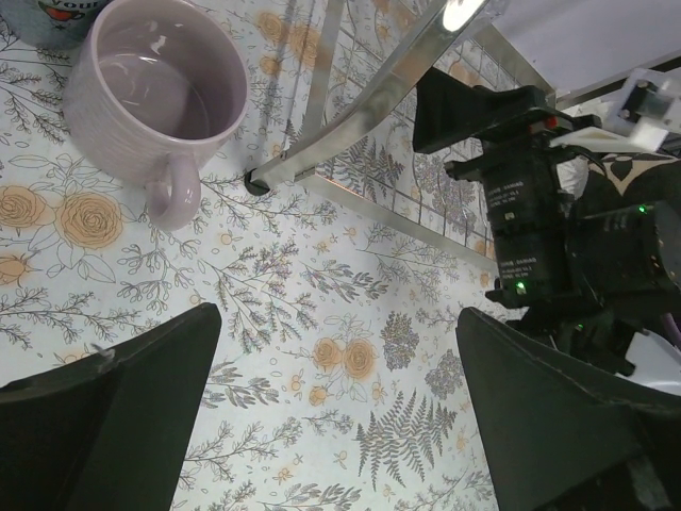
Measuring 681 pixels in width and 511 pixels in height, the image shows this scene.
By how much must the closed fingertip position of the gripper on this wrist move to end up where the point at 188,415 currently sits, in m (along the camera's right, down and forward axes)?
(-0.042, 0.027, -0.027)

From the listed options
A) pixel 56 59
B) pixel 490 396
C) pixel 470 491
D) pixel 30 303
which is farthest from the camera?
pixel 470 491

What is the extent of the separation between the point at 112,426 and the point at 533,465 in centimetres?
8.9

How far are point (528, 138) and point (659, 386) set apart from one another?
0.196 m

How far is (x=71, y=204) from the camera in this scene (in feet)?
0.890

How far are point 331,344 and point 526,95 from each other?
0.851 feet

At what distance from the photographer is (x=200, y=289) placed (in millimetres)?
320

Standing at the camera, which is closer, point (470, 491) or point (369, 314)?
point (369, 314)

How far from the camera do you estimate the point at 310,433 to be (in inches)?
14.48

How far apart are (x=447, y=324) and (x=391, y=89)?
335mm

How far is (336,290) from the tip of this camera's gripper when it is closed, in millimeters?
252

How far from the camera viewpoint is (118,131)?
0.231 m

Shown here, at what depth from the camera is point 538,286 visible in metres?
0.305

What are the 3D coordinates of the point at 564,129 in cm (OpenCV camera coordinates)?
(15.5, -9.2, 28.7)

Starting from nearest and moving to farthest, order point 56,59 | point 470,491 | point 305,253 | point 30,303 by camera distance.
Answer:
point 30,303
point 56,59
point 305,253
point 470,491

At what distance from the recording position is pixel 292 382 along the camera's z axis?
361 mm

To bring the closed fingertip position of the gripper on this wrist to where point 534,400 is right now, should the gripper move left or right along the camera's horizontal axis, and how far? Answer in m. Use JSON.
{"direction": "right", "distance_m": 0.045}

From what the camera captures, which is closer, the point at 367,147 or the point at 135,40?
the point at 135,40

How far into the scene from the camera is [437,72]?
33.1 centimetres

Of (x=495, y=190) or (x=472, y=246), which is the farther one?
(x=472, y=246)

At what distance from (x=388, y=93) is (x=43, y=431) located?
218mm

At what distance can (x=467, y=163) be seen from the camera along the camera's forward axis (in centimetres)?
33.2

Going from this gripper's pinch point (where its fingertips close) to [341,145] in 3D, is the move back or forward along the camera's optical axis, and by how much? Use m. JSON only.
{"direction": "forward", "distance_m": 0.115}

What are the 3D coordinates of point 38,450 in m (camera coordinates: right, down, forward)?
(-0.047, 0.029, 0.063)

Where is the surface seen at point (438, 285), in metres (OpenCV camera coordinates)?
(0.115, 0.030, 0.496)

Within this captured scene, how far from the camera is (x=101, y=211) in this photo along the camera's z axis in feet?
0.925

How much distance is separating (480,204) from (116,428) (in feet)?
1.807
